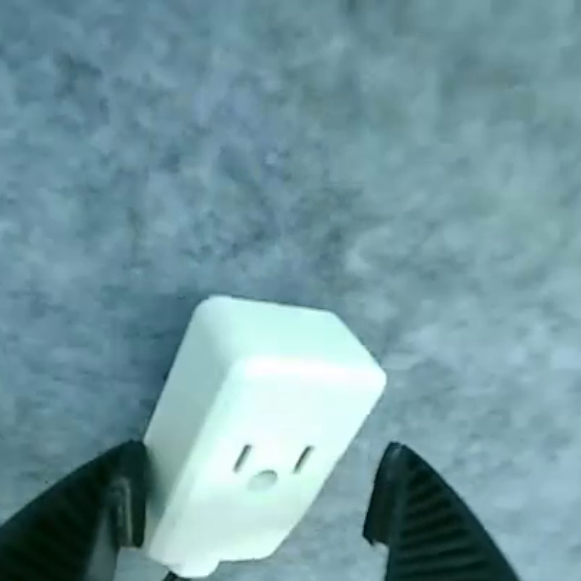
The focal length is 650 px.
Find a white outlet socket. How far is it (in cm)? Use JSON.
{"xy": [261, 423], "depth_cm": 10.1}
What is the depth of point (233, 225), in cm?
10.9
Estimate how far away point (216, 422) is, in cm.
9.9
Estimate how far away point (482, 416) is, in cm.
13.2
